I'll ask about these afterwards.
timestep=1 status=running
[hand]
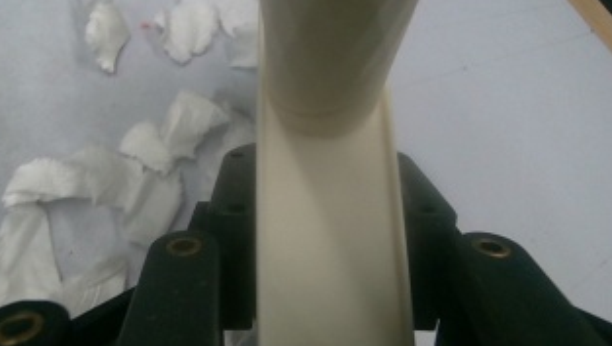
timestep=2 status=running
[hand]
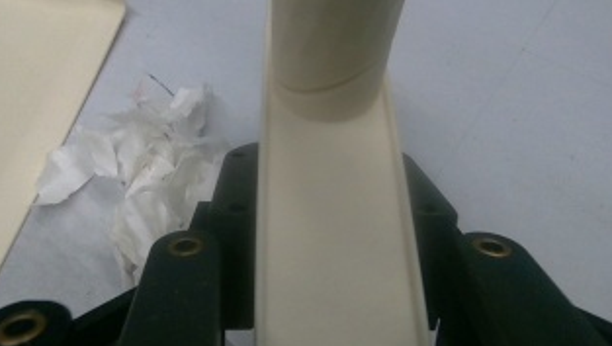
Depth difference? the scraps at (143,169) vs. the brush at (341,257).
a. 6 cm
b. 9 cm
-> b. 9 cm
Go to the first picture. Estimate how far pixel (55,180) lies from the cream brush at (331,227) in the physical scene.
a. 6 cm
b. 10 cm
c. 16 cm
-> b. 10 cm
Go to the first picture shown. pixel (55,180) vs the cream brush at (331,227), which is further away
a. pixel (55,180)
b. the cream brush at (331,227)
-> a. pixel (55,180)
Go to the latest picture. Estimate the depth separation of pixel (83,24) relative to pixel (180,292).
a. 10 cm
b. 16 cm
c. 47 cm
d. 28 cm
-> b. 16 cm
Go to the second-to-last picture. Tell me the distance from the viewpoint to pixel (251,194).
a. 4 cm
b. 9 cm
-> b. 9 cm
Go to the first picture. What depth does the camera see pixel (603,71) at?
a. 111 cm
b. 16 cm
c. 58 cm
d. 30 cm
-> d. 30 cm
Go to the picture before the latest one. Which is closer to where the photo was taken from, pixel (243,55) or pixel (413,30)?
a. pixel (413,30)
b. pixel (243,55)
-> b. pixel (243,55)
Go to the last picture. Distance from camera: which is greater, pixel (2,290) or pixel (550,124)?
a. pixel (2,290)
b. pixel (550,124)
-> b. pixel (550,124)
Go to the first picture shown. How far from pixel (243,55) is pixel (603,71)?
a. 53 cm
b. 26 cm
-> b. 26 cm
